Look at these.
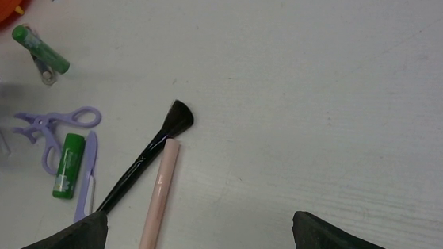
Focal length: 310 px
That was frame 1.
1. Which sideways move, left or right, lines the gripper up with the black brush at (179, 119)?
left
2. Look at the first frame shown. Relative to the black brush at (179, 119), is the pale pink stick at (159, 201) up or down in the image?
down
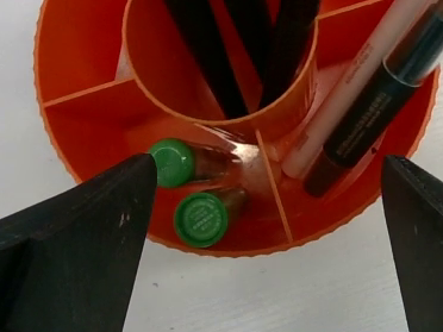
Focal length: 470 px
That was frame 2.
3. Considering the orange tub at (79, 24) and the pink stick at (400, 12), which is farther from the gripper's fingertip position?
orange tub
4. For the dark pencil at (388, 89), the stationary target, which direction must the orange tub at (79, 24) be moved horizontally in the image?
right
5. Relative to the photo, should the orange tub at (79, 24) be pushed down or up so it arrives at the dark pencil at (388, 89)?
down
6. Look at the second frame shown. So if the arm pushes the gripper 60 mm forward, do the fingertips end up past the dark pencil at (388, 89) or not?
Yep.
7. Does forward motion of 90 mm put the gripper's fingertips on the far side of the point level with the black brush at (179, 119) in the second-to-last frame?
Nope.
